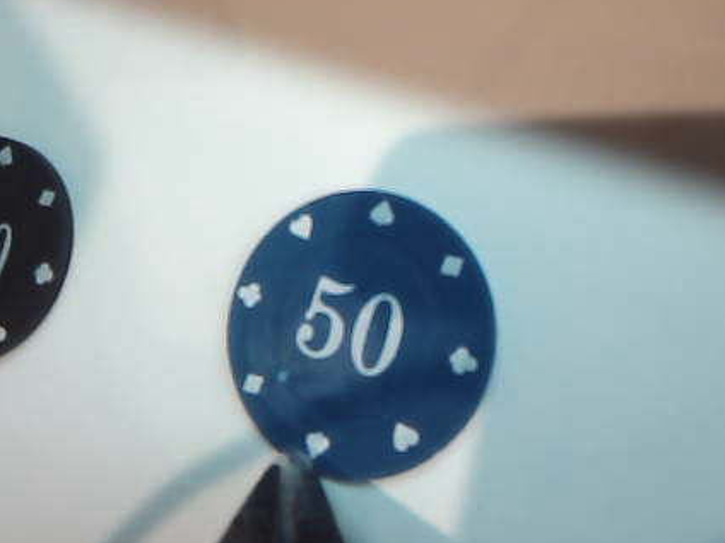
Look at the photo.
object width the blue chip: 1.5 inches.
